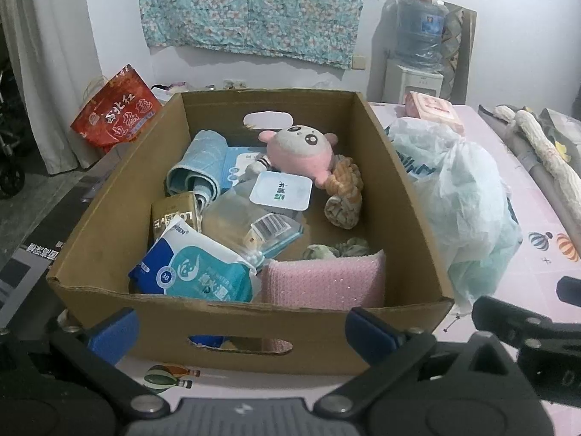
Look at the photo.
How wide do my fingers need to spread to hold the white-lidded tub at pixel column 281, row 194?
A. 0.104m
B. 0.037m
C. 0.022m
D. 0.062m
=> D. 0.062m
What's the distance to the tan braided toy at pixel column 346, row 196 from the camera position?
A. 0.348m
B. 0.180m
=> A. 0.348m
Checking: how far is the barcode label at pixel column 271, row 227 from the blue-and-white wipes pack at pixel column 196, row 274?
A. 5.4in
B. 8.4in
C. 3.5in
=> C. 3.5in
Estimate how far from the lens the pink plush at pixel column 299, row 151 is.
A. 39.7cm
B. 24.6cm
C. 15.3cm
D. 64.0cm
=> A. 39.7cm
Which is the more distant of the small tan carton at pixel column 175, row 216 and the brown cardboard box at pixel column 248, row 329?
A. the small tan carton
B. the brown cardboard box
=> A. the small tan carton
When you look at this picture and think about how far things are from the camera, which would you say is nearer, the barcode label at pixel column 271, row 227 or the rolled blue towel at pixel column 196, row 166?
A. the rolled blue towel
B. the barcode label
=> B. the barcode label
